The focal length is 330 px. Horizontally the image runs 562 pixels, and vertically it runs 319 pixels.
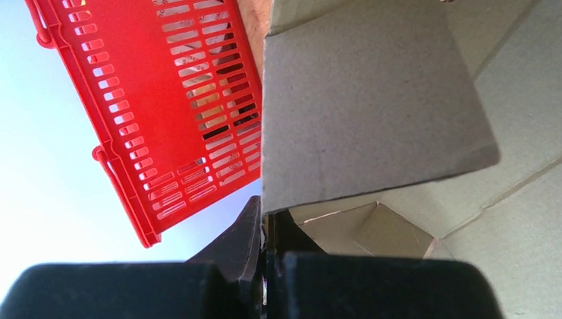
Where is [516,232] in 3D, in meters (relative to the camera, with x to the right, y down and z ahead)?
(0.113, 0.035, 0.161)

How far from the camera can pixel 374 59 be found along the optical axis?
3.48 inches

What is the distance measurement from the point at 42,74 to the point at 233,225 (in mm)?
734

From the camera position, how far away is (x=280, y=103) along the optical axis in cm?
9.2

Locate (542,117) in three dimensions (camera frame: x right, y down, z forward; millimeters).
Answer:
(109, -18, 141)

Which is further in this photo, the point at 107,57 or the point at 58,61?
the point at 58,61

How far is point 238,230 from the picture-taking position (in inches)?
3.88

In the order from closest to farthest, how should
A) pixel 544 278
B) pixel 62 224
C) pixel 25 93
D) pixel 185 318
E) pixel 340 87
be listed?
1. pixel 185 318
2. pixel 340 87
3. pixel 544 278
4. pixel 25 93
5. pixel 62 224

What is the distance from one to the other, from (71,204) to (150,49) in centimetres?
45.6

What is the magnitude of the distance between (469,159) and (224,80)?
427 mm

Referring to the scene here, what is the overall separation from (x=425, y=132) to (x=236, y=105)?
41.9cm

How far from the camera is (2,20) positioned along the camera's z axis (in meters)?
0.602

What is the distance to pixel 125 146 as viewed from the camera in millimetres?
414

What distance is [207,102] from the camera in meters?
0.458

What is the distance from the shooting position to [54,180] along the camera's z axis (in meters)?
0.660

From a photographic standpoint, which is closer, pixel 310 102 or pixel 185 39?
pixel 310 102

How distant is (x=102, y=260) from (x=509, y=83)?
2.614 ft

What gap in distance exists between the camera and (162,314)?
0.030m

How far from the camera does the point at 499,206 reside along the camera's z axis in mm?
162

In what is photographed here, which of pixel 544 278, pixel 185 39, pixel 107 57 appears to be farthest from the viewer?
pixel 185 39

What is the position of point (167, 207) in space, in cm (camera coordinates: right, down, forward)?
(-16.0, 6.8, 45.2)

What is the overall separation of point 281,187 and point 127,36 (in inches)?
15.90
